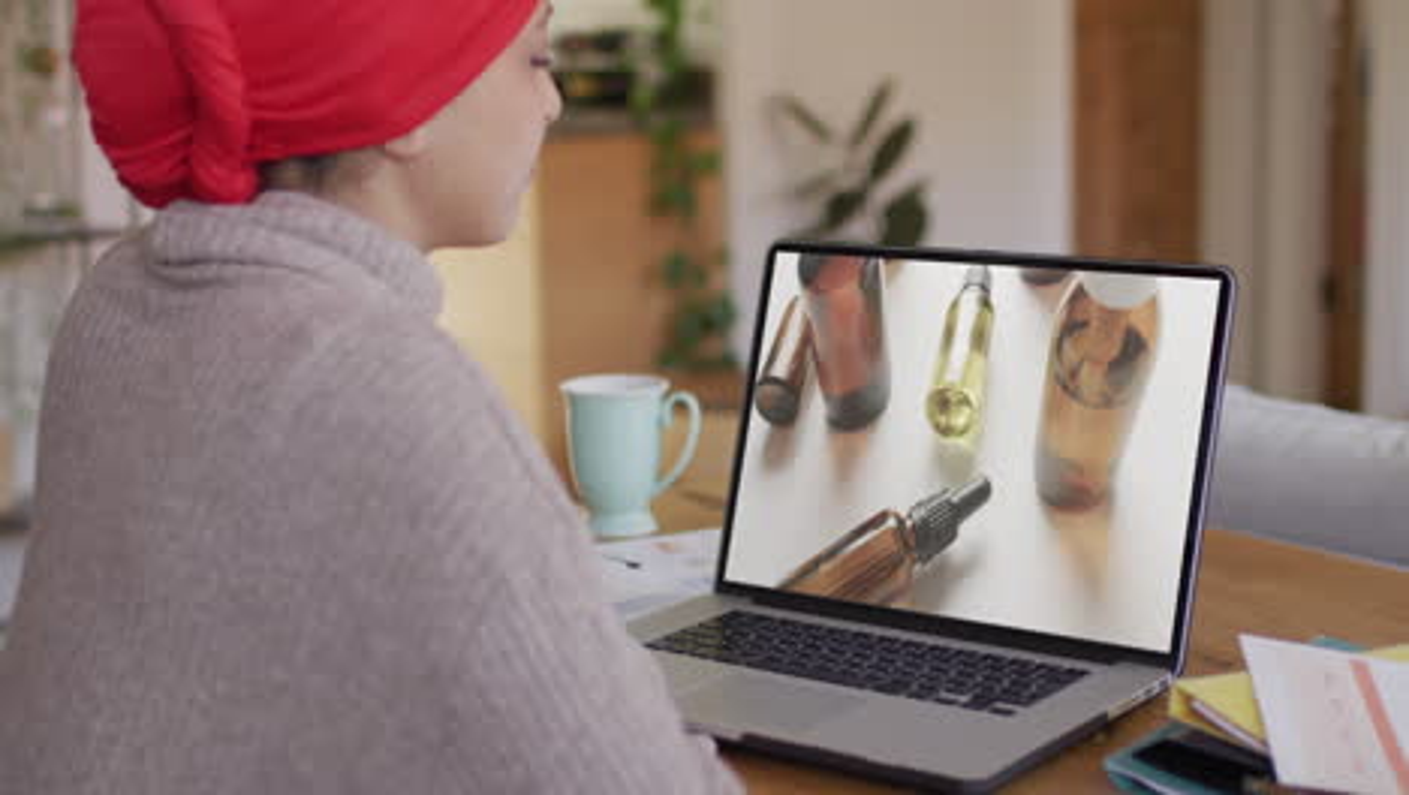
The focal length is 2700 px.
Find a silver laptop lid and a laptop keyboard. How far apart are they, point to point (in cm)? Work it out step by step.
Silver laptop lid: at (979, 444), depth ≈ 181.0 cm
Laptop keyboard: at (871, 660), depth ≈ 172.2 cm
Offset in the image plane ≈ 15.8 cm
Depth offset = 181.0 - 172.2 = 8.8 cm
Total distance = √(offset in the image plane² + depth offset²) = √(15.8² + 8.8²) = 18.1 cm
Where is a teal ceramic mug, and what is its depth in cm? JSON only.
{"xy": [624, 447], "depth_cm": 212.4}
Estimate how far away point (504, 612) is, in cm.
133.4
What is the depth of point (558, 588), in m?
1.349
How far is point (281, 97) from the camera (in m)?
1.423
